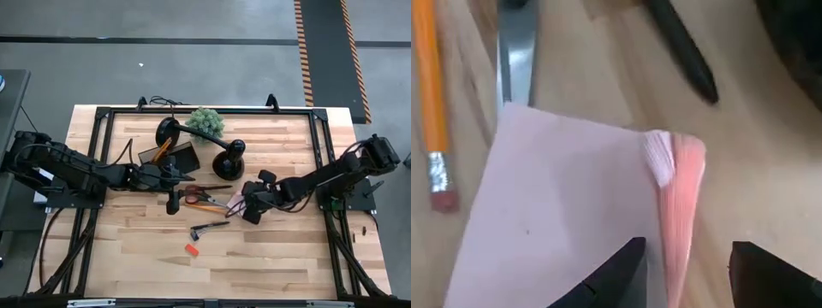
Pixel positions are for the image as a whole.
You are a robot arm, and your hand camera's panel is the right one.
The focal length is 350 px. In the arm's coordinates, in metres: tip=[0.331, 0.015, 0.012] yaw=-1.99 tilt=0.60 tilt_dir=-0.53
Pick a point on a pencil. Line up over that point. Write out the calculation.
Pencil: at (427, 83)
Going straight down, the gripper lands at: (686, 251)
Error right in the image ≈ -0.096 m
Error up in the image ≈ 0.061 m
Image right, in the arm's axes = (cos(yaw), sin(yaw)) = (cos(-1.99), sin(-1.99)) = (-0.407, -0.913)
Image up, in the arm's axes = (-sin(yaw), cos(yaw)) = (0.913, -0.407)
Move = error right * image right + error up * image up = -0.096 * (-0.407, -0.913) + 0.061 * (0.913, -0.407) = (0.095, 0.063) m
Target = tip + move = (0.331, 0.015) + (0.095, 0.063) = (0.426, 0.078) m
Length of the move = sqrt(0.095^2 + 0.063^2) = 0.114 m
Already lined up (within 0.02 m)? 0.114 >= 0.02, so no
